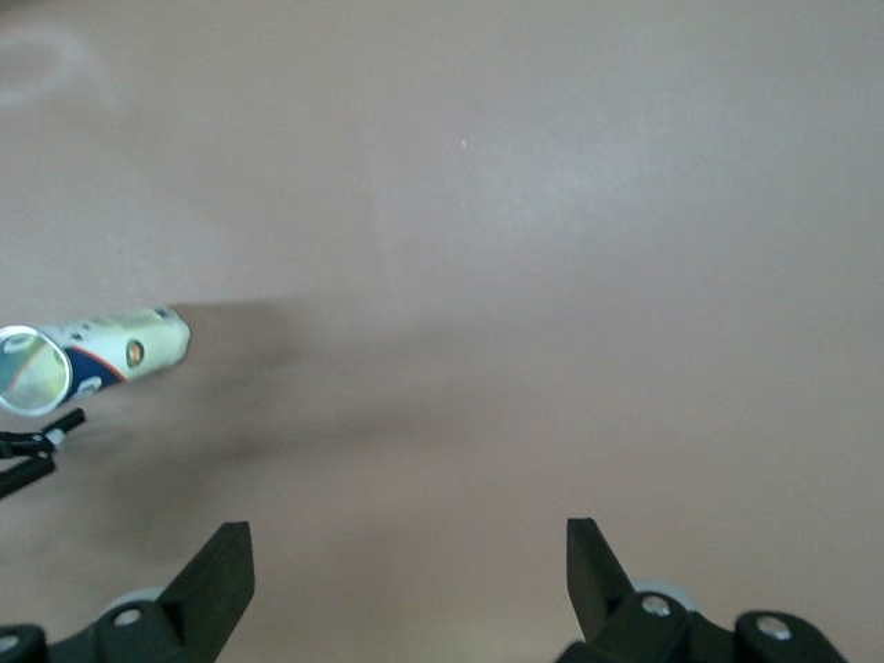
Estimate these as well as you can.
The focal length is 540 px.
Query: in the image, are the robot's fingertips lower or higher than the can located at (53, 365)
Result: The robot's fingertips are lower in the image.
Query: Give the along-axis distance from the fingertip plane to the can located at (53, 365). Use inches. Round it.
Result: Something like 12 inches.
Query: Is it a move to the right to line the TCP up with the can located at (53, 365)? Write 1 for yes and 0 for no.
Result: 0
